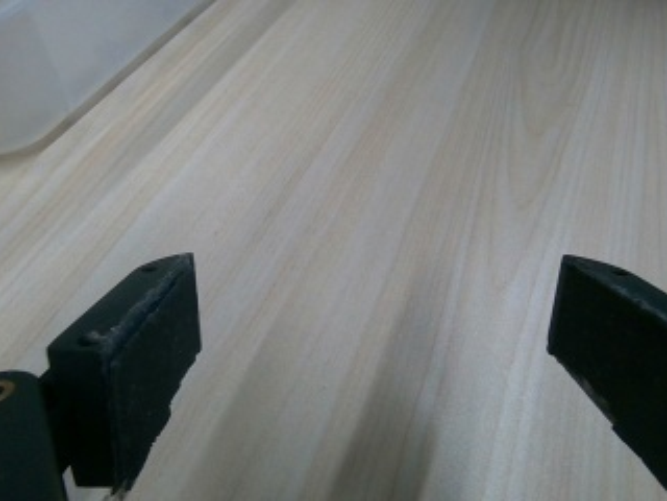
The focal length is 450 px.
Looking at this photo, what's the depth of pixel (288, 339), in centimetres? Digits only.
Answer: 13.5
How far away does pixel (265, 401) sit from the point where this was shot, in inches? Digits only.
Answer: 4.9
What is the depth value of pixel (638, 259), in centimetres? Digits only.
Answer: 17.0
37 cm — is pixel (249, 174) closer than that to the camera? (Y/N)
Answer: Y
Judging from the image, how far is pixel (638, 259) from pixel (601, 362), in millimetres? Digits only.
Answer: 112
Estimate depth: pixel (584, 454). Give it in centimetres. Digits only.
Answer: 13.0
